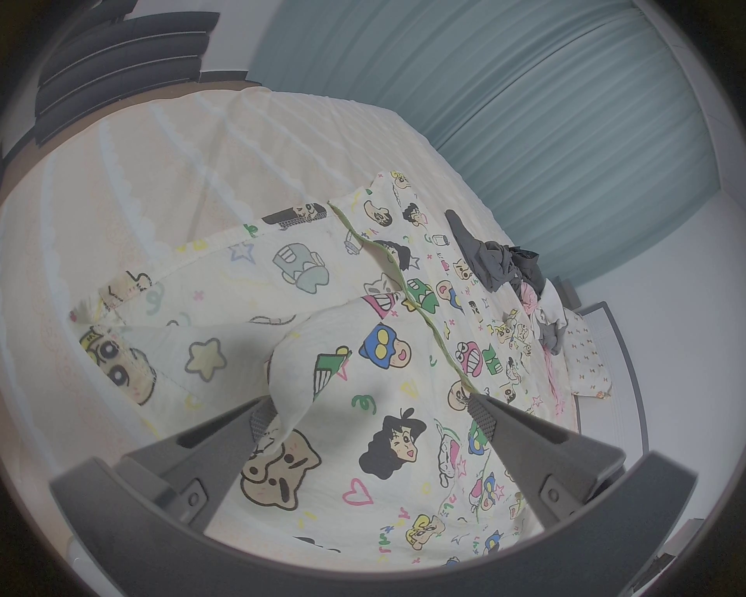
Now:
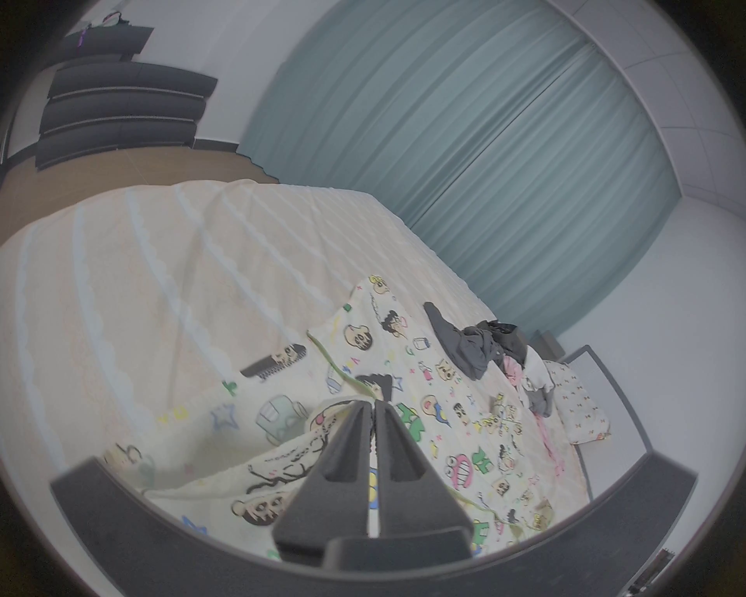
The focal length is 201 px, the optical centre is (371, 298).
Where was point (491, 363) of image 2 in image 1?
[507, 284]
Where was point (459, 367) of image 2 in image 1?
[476, 273]
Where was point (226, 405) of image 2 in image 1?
[245, 244]
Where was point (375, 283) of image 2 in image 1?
[397, 178]
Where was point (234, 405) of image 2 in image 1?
[252, 244]
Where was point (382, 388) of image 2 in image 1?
[400, 256]
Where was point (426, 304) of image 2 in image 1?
[447, 212]
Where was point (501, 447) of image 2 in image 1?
[510, 359]
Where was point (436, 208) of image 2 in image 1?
[464, 130]
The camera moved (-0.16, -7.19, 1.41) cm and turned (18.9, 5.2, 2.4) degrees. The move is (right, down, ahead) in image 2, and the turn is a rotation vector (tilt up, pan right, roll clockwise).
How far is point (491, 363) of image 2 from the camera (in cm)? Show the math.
Match in image 1: (507, 284)
Lens distortion: too large to triangulate
Estimated depth ≈ 55.4 cm
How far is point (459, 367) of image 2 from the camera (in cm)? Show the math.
Match in image 1: (476, 273)
Lens distortion: too large to triangulate
Estimated depth ≈ 39.5 cm
